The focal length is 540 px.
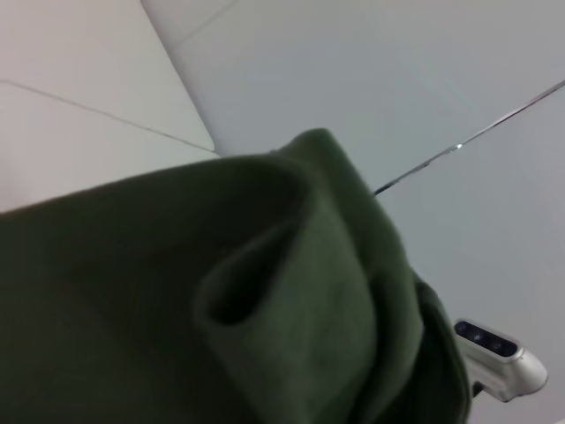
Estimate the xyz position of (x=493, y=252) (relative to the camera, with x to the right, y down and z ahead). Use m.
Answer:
(0.286, 0.049, 0.715)

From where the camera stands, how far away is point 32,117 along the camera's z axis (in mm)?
435

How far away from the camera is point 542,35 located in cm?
68.9

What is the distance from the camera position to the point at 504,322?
0.713m

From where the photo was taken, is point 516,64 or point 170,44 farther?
point 170,44

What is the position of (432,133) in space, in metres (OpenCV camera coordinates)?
(0.212, -0.111, 0.735)

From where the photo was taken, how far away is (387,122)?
0.754 meters

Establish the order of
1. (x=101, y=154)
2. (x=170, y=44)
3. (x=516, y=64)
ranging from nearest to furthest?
(x=101, y=154), (x=516, y=64), (x=170, y=44)

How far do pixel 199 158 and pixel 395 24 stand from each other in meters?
0.328

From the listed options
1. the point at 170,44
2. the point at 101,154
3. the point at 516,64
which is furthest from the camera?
the point at 170,44

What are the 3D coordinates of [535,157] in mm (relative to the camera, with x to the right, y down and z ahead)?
(332, -74, 696)

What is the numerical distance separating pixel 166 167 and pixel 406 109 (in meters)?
0.343

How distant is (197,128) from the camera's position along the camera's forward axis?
0.793 m

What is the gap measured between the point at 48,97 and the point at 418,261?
506mm

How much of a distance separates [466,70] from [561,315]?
34.1 cm

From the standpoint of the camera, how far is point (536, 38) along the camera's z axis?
691mm

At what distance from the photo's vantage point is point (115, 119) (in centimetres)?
56.8

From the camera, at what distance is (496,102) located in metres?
0.709

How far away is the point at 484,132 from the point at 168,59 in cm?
48.1

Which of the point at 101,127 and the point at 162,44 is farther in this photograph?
the point at 162,44

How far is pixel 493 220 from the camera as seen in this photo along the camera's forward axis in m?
0.714

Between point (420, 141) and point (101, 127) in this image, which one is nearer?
point (101, 127)

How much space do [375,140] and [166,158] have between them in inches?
11.80
